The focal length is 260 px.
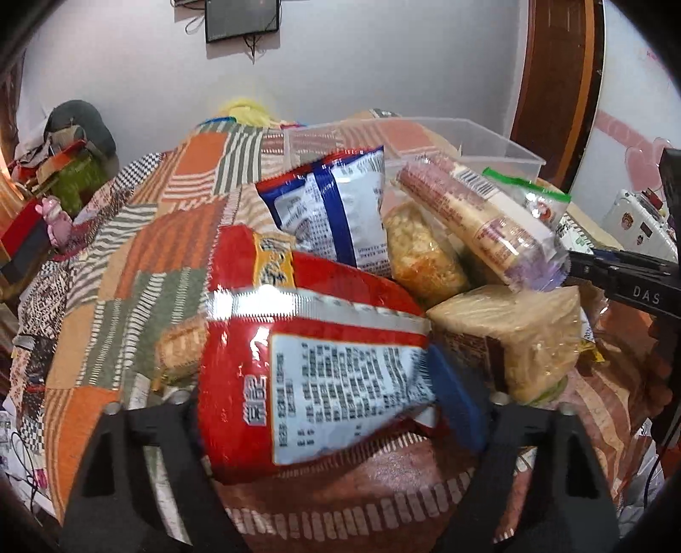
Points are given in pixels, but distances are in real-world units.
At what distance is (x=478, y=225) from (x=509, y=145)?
0.660ft

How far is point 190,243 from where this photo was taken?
0.26 metres

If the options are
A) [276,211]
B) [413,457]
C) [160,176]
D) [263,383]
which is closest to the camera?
[263,383]

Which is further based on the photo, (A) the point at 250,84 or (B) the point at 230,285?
(A) the point at 250,84

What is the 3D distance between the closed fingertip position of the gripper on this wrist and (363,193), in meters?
0.09

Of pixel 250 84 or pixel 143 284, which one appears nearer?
pixel 143 284

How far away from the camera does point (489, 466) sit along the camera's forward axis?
1.72 inches

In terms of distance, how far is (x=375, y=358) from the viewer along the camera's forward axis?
88 millimetres

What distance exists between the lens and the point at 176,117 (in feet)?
3.56

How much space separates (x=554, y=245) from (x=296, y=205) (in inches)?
6.00

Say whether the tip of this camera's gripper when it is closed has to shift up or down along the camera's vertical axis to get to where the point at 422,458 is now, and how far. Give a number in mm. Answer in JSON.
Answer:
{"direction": "down", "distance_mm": 51}

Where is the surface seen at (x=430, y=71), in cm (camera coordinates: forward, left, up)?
(127.4, -59.6, 136.2)

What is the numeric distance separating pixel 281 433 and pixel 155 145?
5.767 feet

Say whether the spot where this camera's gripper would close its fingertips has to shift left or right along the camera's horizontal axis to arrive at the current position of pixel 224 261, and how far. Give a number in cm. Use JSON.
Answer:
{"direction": "left", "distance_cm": 3.6}

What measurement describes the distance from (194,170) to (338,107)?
47.95 inches

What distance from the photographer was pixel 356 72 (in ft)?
4.01

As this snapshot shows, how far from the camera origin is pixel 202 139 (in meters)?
0.56

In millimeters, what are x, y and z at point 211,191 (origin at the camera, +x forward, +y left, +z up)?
(470, 265, 172)

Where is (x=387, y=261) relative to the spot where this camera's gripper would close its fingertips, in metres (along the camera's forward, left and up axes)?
(0.024, -0.028, 0.043)

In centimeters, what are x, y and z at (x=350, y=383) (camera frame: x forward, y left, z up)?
(7.9, -0.3, -3.5)

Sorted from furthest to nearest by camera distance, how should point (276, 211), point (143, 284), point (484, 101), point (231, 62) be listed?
point (484, 101) → point (231, 62) → point (143, 284) → point (276, 211)

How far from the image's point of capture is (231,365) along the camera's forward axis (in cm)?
6.3

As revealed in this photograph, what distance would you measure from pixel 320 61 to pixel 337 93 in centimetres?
23.7

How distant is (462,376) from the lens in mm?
84

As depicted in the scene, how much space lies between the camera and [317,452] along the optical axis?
66 mm

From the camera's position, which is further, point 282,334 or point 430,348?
point 430,348

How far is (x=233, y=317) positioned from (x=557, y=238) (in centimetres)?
15.9
